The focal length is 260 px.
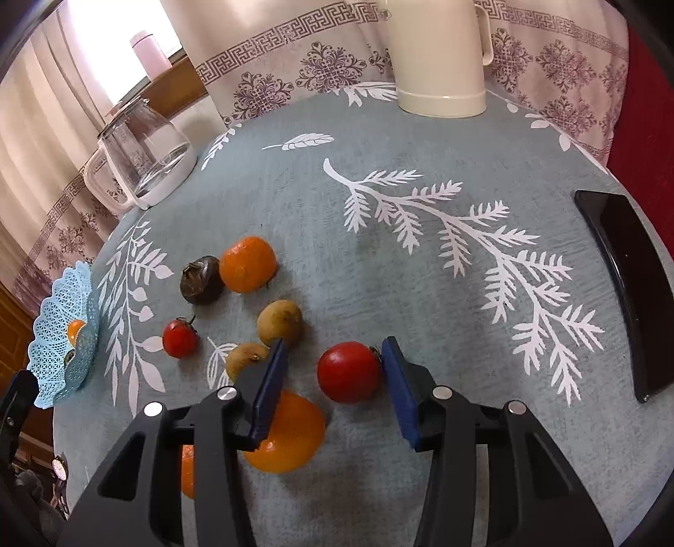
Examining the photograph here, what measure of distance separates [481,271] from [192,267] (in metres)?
0.202

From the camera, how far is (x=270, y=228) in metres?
0.211

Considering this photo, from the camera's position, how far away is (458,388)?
0.105 m

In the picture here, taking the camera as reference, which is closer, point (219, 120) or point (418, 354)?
point (418, 354)

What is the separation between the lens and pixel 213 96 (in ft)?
1.284

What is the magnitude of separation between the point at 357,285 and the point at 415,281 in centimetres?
3.4

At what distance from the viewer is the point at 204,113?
18.74 inches

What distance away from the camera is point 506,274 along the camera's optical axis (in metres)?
0.128

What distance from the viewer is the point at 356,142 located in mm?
249

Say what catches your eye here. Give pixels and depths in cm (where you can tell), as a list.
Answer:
- large red tomato [350,373]: 10.4 cm
- dark fruit [201,279]: 17.6 cm
- black phone [623,285]
- mandarin [247,264]: 15.8 cm
- small tomato [180,339]: 15.4 cm

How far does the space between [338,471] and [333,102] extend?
17.77 inches

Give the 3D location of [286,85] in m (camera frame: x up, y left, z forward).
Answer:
(0.400, 0.101, 0.426)

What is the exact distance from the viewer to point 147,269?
0.818 feet

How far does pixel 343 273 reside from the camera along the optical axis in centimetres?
16.3

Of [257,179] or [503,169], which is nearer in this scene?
[503,169]

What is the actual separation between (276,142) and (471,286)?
306mm

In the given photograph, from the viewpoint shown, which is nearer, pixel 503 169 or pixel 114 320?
pixel 503 169

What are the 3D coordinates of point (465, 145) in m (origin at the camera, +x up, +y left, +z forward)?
(0.129, -0.127, 0.206)
